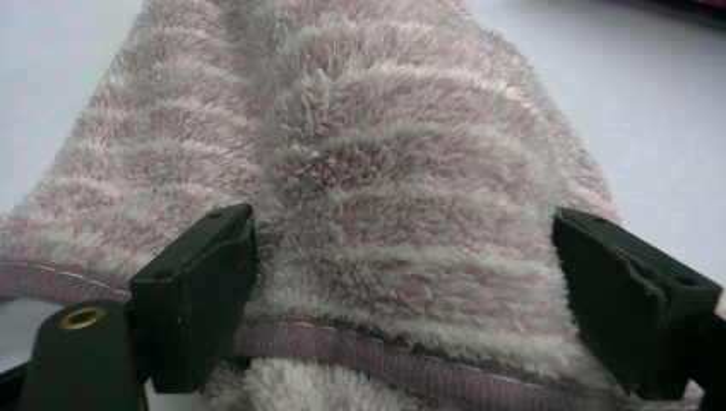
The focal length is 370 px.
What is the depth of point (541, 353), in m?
0.073
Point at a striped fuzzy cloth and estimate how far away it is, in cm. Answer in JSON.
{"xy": [353, 113], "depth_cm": 8.7}
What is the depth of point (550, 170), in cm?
10.0
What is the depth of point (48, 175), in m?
0.099
